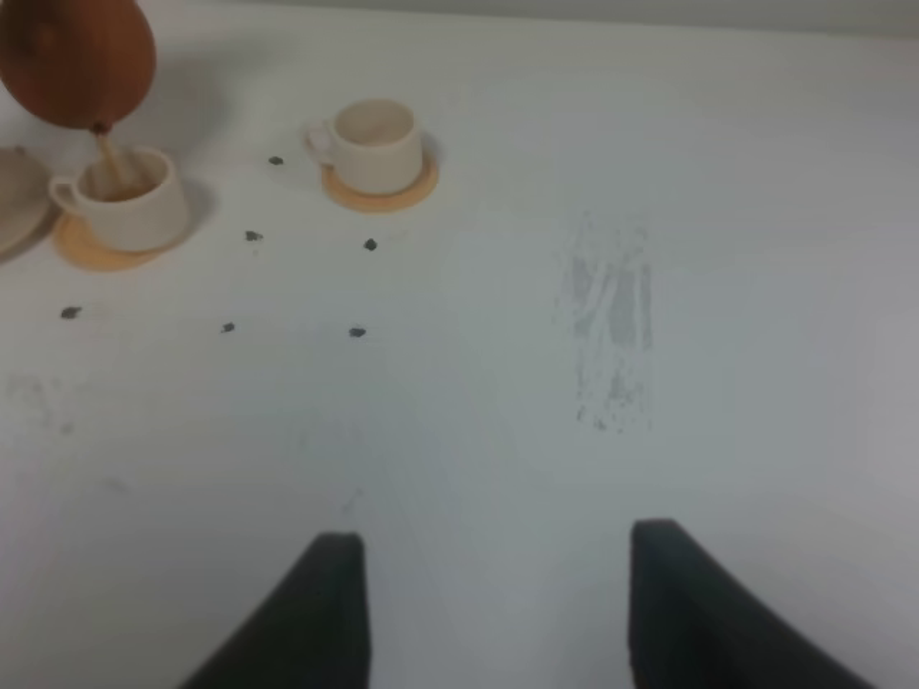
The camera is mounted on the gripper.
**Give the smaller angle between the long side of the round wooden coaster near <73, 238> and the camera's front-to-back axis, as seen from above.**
72°.

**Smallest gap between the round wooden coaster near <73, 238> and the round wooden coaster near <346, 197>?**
9.5 cm.

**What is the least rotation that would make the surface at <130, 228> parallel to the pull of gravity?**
7°.

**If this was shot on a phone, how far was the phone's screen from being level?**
43°.

